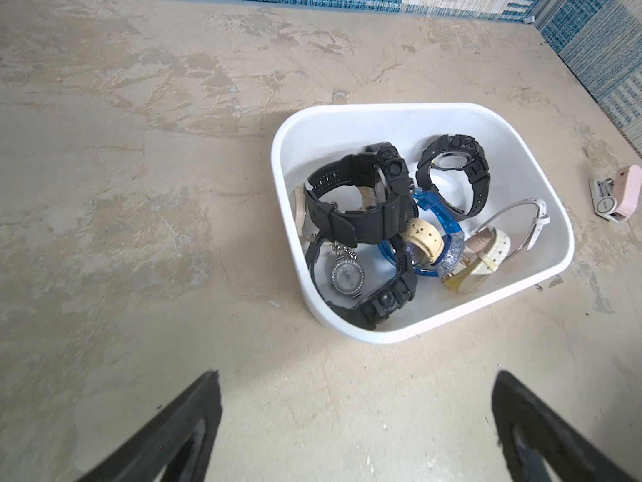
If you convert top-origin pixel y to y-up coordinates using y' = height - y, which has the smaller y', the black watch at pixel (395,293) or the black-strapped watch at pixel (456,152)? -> the black watch
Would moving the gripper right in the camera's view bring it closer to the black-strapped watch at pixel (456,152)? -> yes
